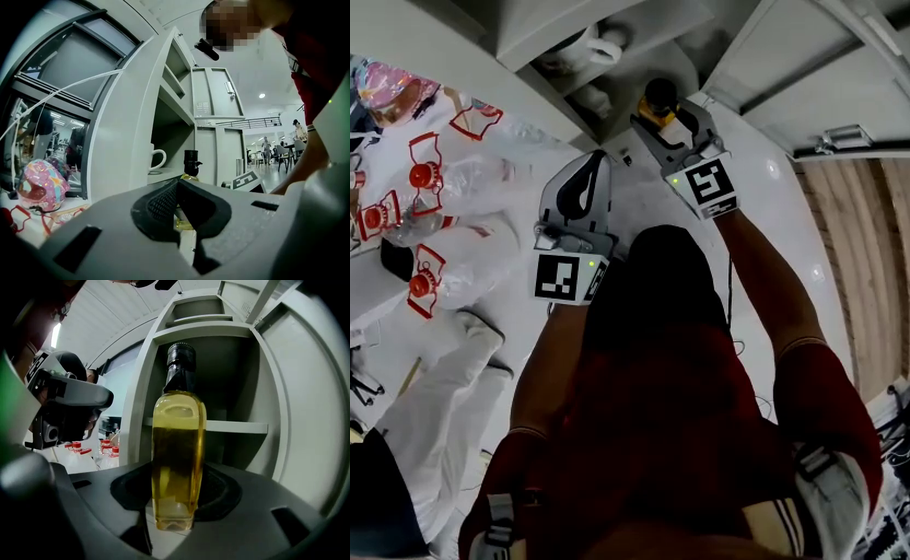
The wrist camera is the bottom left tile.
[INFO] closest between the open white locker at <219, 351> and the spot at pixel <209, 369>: open white locker at <219, 351>
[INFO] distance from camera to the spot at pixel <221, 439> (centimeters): 44.2
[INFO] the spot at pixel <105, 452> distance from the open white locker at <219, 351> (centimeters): 79.4
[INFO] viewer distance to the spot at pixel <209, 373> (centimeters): 31.9
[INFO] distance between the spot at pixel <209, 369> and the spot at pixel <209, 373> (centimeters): 2.9
